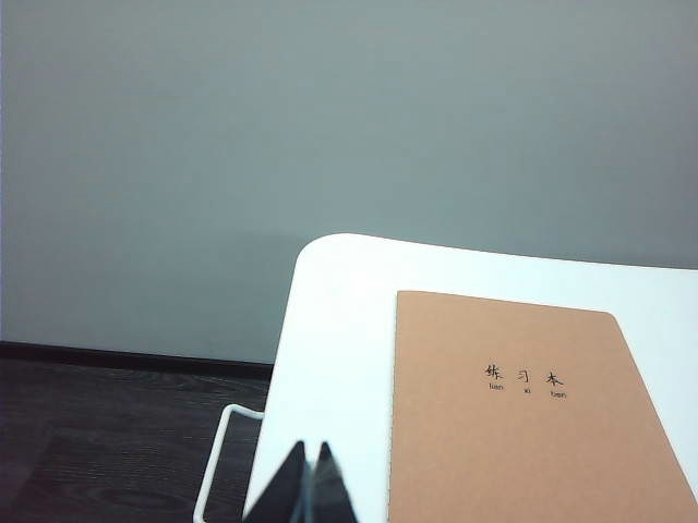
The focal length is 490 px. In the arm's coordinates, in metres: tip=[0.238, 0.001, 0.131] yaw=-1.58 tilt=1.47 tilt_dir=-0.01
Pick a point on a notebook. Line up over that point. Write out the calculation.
Notebook: at (527, 422)
Spot straight below the gripper: below the picture
Offset right in the picture ≈ 0.122 m
Offset up in the picture ≈ 0.152 m
Picture right, in the arm's axes = (cos(yaw), sin(yaw)) = (cos(-1.58), sin(-1.58)) = (-0.009, -1.000)
Picture up, in the arm's axes = (-sin(yaw), cos(yaw)) = (1.000, -0.009)
Move = offset right × picture right + offset up × picture up = 0.122 × (-0.009, -1.000) + 0.152 × (1.000, -0.009) = (0.151, -0.123) m
Target = tip + move = (0.238, 0.001) + (0.151, -0.123) = (0.389, -0.122) m
Distance to move = √(0.151² + (-0.123)²) = 0.195 m
Lined up before moving (within 0.02 m)? 0.195 ≥ 0.02, so no
